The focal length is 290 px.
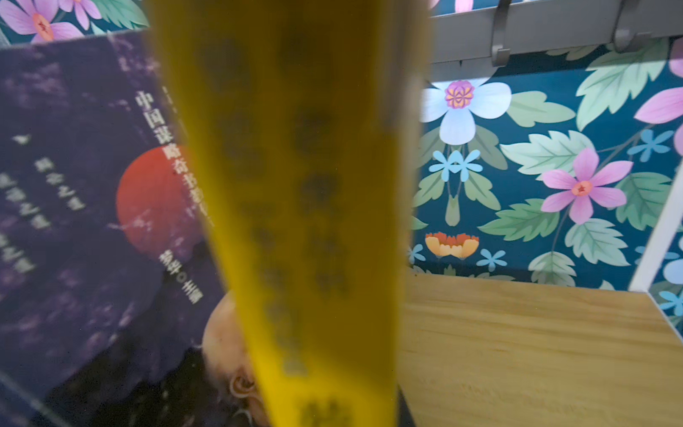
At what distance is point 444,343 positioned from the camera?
21.3 centimetres

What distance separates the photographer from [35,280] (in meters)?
0.075

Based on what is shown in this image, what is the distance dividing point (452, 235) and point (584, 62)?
0.197m

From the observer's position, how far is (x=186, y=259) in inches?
4.23

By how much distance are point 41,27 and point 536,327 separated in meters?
0.618

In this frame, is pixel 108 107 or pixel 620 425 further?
pixel 620 425

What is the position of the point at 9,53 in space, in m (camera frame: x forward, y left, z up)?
(0.072, 0.082, 0.037)

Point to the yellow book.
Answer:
(310, 220)

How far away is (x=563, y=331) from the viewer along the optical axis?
20.6 centimetres

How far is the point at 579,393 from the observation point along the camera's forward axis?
174 millimetres

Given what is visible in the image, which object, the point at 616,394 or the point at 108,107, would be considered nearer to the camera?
the point at 108,107

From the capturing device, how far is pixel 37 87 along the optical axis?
0.249ft

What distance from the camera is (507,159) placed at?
0.284 meters

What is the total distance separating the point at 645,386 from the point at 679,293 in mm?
220

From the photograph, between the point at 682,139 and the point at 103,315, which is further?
the point at 682,139

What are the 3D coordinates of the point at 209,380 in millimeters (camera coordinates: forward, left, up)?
(112, 50, -59)

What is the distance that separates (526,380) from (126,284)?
223 mm

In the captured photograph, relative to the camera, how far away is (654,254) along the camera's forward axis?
0.669ft
